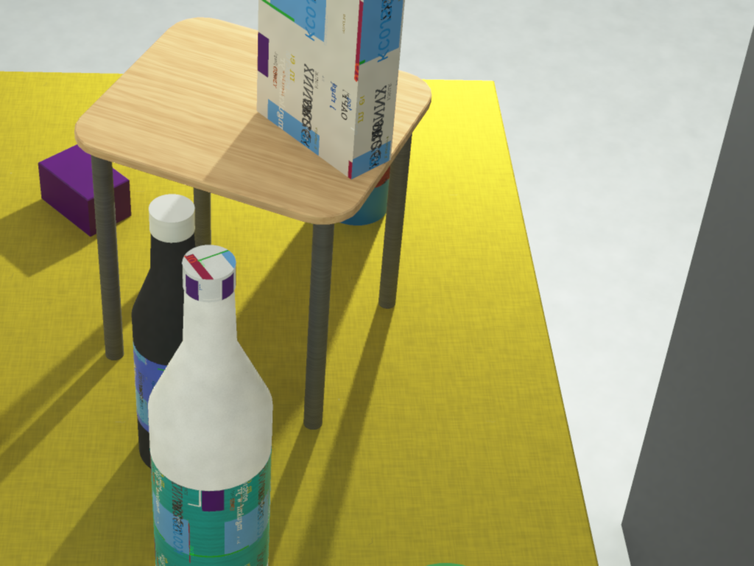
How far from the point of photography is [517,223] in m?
1.38

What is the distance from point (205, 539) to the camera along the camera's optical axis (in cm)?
95.4

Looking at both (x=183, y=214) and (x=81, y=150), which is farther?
(x=81, y=150)

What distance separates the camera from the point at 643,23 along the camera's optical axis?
120.02 inches

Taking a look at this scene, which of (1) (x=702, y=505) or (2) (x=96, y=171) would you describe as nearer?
(2) (x=96, y=171)

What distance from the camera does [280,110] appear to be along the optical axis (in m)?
1.08

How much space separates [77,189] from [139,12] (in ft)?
5.64

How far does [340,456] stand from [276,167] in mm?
237

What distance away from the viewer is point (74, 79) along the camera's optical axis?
1.51m

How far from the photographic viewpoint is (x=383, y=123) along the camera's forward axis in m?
1.04

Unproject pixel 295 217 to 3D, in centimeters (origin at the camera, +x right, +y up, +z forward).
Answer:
(-5.5, 4.4, 102.7)

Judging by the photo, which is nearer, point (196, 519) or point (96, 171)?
point (196, 519)

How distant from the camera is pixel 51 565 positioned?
41.71 inches

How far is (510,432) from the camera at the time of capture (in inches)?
46.63

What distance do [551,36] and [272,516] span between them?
6.688ft

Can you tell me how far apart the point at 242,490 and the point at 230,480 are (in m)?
0.02

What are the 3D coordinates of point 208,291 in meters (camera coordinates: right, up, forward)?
(-0.094, -0.005, 0.848)

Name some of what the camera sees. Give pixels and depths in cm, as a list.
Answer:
- block (76,189): 131.0 cm
